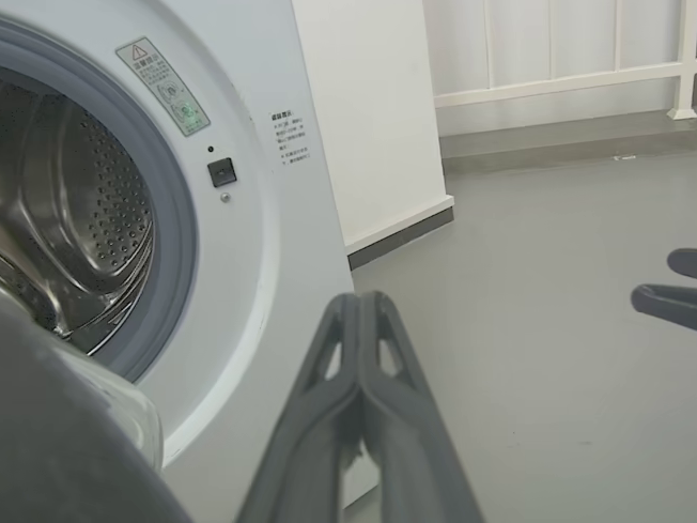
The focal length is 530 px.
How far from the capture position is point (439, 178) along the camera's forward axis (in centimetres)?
137.9

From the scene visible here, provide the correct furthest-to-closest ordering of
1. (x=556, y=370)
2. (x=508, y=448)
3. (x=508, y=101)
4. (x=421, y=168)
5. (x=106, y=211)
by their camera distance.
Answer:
(x=508, y=101) → (x=421, y=168) → (x=556, y=370) → (x=508, y=448) → (x=106, y=211)

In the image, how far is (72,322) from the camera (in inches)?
18.85

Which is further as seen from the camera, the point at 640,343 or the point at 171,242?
the point at 640,343

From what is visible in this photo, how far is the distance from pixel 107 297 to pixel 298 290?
0.17 metres

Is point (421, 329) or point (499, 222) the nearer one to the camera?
point (421, 329)

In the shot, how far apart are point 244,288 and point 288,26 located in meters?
0.24

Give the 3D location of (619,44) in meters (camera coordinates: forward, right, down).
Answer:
(1.402, 0.749, -0.604)

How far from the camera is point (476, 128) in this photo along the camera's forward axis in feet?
5.62

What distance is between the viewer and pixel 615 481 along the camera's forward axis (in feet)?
2.10

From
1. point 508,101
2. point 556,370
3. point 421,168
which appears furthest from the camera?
point 508,101

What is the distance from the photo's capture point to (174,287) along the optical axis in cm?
48.6

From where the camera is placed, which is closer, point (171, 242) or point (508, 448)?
point (171, 242)

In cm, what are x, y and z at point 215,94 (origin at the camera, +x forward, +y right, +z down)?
(45.2, -11.3, -14.1)

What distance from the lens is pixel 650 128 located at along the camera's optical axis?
1487mm

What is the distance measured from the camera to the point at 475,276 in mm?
1137

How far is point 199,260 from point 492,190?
1211mm

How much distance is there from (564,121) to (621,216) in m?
0.48

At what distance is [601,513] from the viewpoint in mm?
604

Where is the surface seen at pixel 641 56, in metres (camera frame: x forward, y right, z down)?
(1.387, 0.806, -0.568)

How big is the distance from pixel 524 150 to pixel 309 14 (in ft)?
2.90

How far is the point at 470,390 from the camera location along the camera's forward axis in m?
0.84

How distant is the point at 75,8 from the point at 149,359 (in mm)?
291
